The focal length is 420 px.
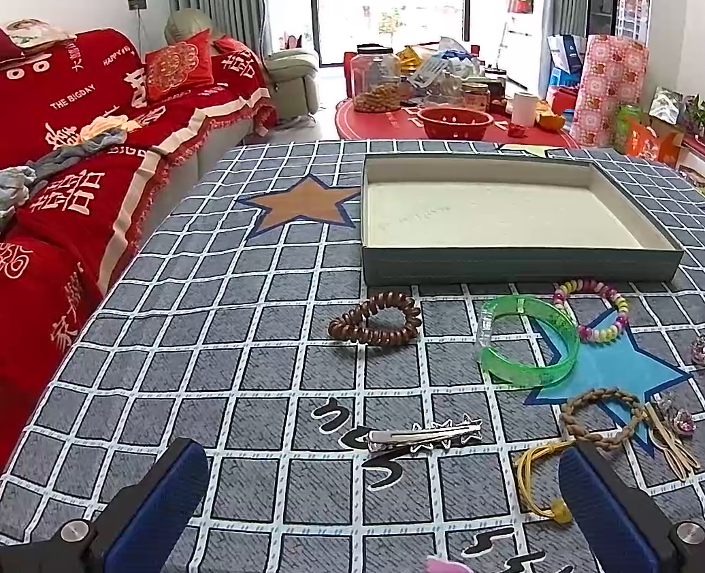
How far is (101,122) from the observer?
4.167 ft

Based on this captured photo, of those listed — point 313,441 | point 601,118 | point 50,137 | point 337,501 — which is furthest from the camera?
point 601,118

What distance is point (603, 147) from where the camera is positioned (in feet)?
7.603

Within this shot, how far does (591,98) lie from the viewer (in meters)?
2.161

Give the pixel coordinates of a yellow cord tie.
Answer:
(539, 479)

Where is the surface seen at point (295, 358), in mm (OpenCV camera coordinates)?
(-37, 47, 269)

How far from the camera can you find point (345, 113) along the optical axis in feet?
4.144

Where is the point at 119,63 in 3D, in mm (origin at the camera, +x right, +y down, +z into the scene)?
(-1237, -1193, 1742)

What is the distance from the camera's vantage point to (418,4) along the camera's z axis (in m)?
3.912

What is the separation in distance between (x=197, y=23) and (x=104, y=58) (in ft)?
2.795

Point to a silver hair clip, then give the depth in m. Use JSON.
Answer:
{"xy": [422, 437], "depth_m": 0.212}

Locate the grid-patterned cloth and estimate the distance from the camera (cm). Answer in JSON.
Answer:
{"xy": [267, 372], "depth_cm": 26.1}

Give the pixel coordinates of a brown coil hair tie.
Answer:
[374,320]

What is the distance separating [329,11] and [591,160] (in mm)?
4588

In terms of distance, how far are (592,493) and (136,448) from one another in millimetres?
242

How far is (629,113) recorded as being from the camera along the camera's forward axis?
2038 millimetres

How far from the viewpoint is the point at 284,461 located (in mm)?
209

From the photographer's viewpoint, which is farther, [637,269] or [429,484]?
[637,269]

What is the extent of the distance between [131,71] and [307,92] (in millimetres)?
1109

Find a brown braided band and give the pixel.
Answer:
(604, 416)

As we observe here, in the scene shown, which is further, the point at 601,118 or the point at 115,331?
the point at 601,118

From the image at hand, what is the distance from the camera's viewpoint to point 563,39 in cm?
247.8
